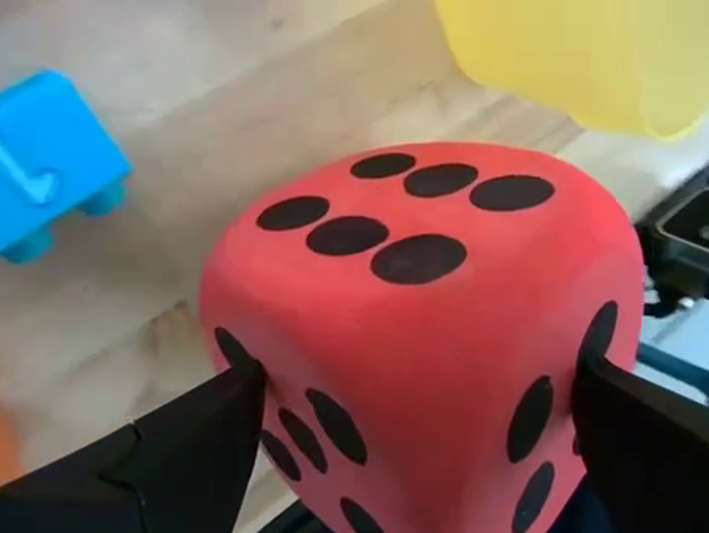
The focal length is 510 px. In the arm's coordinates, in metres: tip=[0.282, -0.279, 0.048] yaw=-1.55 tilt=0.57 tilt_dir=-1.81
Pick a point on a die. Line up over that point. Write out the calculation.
Die: at (429, 316)
Spot straight below the gripper: (415, 378)
Offset right in the image ≈ -0.010 m, ignoring height (the point only appears right of the landing spot because of the viewpoint)
Offset up in the image ≈ 0.027 m
Image right, in the arm's axes = (cos(yaw), sin(yaw)) = (cos(-1.55), sin(-1.55)) = (0.021, -1.000)
Image up, in the arm's axes = (-sin(yaw), cos(yaw)) = (1.000, 0.021)
Move = offset right × image right + offset up × image up = -0.010 × (0.021, -1.000) + 0.027 × (1.000, 0.021) = (0.027, 0.011) m
Target = tip + move = (0.282, -0.279) + (0.027, 0.011) = (0.309, -0.268) m
Length of the move = √(0.027² + 0.011²) = 0.029 m
Lined up already (within 0.02 m)? 0.029 ≥ 0.02, so no
